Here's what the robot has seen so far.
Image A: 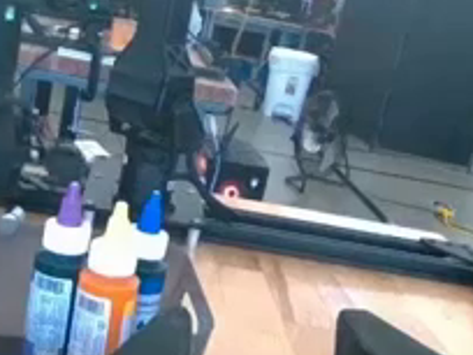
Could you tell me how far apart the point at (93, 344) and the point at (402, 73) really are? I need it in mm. 4633mm.
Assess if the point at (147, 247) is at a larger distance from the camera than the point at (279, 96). No.
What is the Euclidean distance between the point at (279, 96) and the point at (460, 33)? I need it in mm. 1236mm.
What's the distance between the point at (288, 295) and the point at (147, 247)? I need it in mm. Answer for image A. 280mm.
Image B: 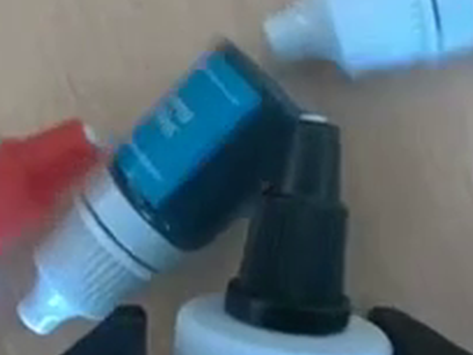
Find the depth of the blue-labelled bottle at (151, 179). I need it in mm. 86mm.
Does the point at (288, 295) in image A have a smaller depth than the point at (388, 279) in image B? No.
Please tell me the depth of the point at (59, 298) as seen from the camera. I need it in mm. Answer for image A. 415mm.
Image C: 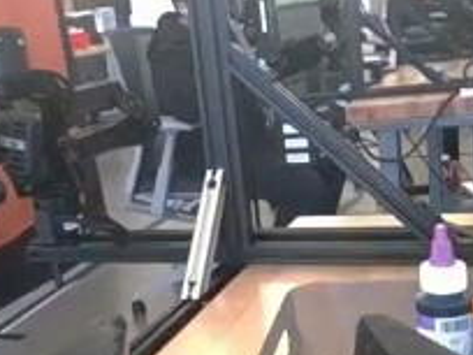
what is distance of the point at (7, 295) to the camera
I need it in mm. 2819mm.
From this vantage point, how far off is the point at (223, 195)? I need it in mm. 802mm.
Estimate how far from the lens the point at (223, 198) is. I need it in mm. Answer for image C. 803mm.
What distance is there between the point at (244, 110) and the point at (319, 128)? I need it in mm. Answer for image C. 96mm.
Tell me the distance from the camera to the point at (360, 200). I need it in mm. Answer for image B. 107mm.
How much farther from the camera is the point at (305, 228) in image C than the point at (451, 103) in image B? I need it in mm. 747mm.
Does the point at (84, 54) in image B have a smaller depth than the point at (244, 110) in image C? Yes.
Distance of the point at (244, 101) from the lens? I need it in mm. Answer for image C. 808mm.
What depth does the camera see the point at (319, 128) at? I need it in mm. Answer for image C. 753mm.
